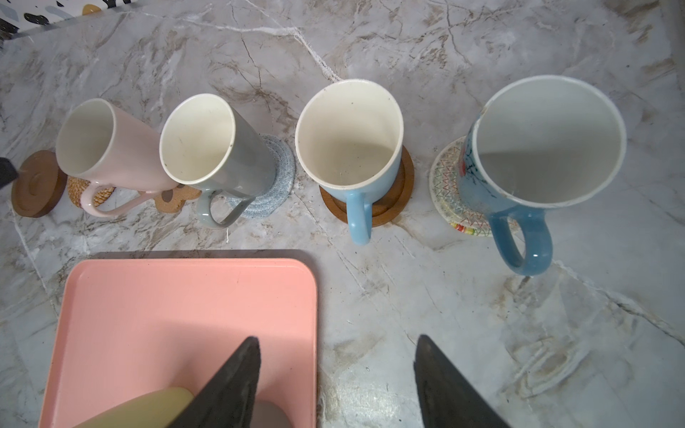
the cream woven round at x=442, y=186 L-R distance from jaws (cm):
11.6 to the right
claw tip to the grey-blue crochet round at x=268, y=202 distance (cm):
23.5
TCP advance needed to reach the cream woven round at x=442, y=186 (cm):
17.9
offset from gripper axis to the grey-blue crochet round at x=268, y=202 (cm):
8.3 to the left / 3.9 down
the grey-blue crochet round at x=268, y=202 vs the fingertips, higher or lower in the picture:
higher
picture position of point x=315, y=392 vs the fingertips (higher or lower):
lower
